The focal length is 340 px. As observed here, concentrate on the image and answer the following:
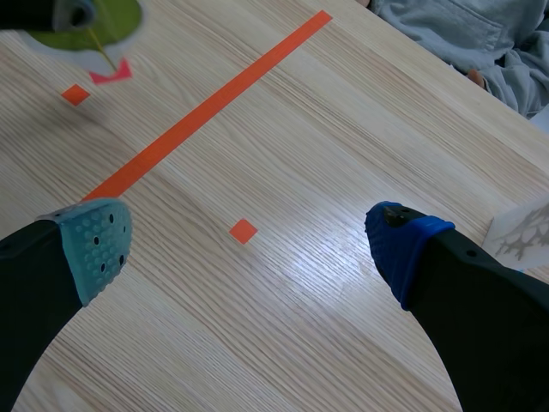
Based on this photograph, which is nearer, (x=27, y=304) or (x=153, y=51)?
(x=27, y=304)

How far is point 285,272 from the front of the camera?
305mm

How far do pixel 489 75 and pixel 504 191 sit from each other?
1.076 feet

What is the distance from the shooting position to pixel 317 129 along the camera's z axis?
0.382 m

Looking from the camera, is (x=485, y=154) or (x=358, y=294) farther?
(x=485, y=154)

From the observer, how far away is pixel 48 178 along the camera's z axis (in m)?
0.292

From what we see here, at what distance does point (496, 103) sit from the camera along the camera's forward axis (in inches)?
18.50

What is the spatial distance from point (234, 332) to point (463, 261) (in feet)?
0.762

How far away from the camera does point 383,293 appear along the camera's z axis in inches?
12.50

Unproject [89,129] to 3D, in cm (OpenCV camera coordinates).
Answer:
(-18.2, -7.2, 32.0)

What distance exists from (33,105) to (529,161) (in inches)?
22.78

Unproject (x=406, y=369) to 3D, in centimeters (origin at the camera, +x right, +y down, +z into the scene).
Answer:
(11.2, 14.6, 29.3)

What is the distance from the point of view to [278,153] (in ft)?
1.169

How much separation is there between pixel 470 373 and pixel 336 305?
0.233m

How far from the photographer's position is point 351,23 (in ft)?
1.552

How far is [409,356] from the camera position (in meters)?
0.299

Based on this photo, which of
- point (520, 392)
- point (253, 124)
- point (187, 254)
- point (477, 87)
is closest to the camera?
point (520, 392)

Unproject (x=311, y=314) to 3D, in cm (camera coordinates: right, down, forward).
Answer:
(2.9, 9.7, 29.5)

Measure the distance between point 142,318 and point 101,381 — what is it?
5.0cm

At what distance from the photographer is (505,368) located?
66mm

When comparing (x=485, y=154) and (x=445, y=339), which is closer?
(x=445, y=339)

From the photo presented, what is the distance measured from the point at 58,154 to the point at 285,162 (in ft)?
0.701

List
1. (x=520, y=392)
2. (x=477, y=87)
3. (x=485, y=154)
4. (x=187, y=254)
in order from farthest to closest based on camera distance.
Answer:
1. (x=477, y=87)
2. (x=485, y=154)
3. (x=187, y=254)
4. (x=520, y=392)
